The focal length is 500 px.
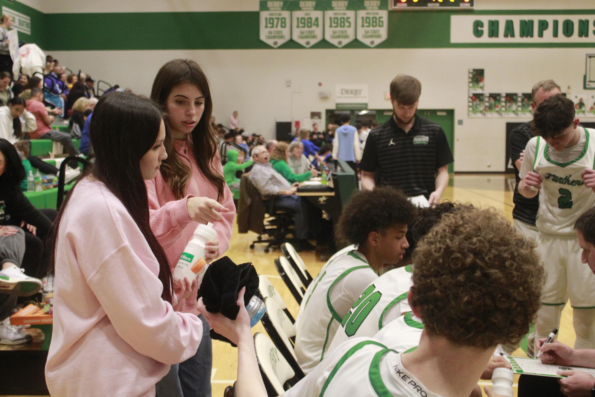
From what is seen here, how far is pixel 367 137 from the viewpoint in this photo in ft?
11.5

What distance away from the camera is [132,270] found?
1058 millimetres

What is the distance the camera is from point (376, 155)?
11.3 feet

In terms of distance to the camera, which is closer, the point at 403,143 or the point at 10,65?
the point at 403,143

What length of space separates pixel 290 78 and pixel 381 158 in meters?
14.1

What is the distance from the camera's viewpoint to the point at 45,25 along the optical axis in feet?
55.4

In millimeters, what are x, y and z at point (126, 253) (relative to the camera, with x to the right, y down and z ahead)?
(-359, 115, 1054)

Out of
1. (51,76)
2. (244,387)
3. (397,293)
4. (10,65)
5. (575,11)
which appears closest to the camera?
(244,387)

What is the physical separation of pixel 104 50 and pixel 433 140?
16267 mm

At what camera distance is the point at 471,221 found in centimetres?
90

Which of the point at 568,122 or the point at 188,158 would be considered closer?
the point at 188,158

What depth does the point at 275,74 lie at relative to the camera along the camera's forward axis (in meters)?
17.0

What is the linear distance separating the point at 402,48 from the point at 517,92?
409 centimetres

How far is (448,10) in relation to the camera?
1645 centimetres

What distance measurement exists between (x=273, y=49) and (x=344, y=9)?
2690 millimetres

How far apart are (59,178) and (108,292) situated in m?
1.99

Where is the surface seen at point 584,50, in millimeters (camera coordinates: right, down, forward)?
(9513, -4889, 16594)

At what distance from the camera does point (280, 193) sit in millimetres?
6910

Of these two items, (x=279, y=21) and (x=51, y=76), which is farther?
(x=279, y=21)

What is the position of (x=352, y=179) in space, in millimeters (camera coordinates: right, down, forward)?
(609, -210, 5574)

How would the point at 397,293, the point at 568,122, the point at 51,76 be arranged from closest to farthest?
the point at 397,293
the point at 568,122
the point at 51,76

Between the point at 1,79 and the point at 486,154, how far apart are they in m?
14.4

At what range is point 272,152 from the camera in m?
7.80
